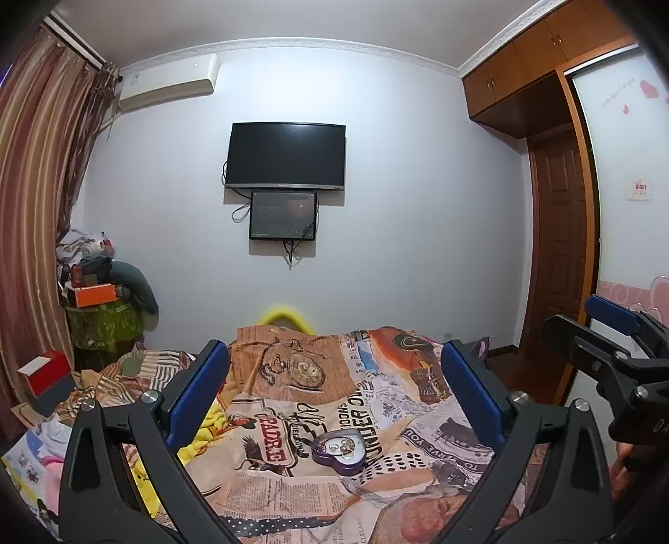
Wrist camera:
**Question:** How far would I have to move to get from the surface at (525, 170) to the surface at (209, 181) in a straight line? In meters, please.
**Answer:** 2.61m

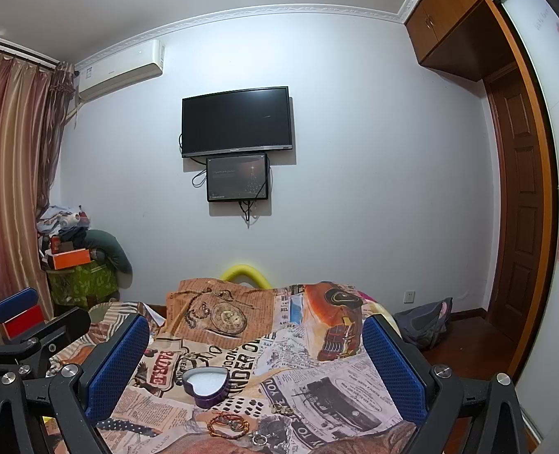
**Question:** How far would I have to move to get from the surface at (235, 303) to the surface at (139, 125) in a straight line? In meters, please.
**Answer:** 1.57m

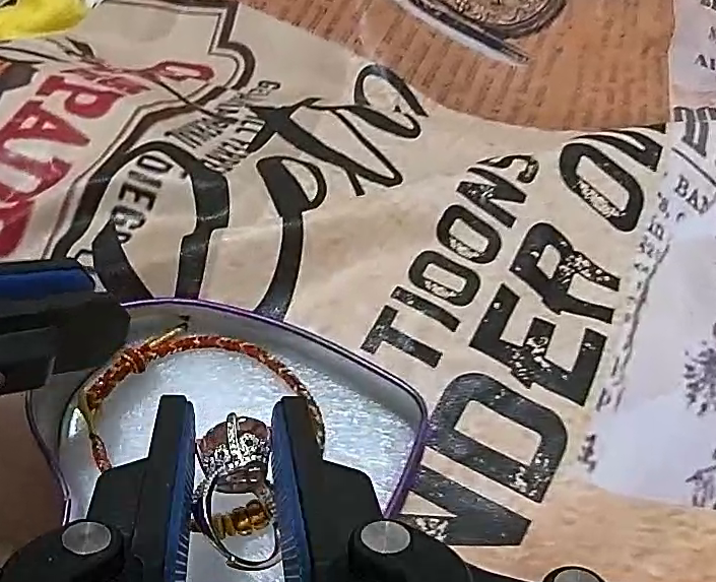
**Question:** How far would I have to move to get from the surface at (260, 392) to the surface at (70, 314) in a straight line? In meters, please.
**Answer:** 0.05m

